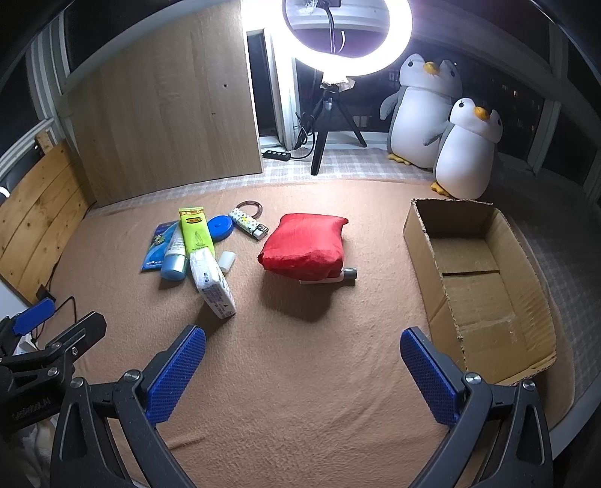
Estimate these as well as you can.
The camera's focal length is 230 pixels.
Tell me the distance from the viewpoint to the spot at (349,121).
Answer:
455 mm
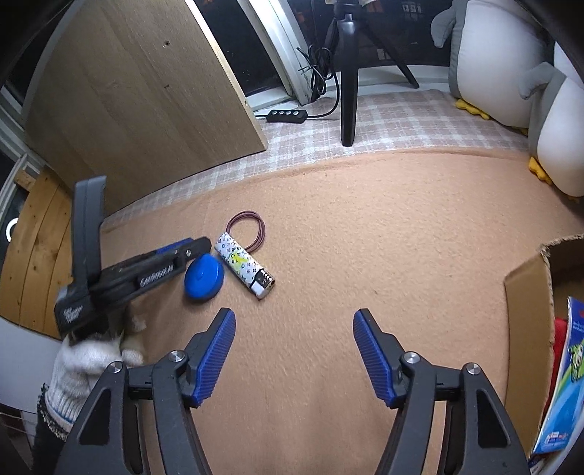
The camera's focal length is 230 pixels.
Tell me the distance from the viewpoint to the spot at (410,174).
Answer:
199 mm
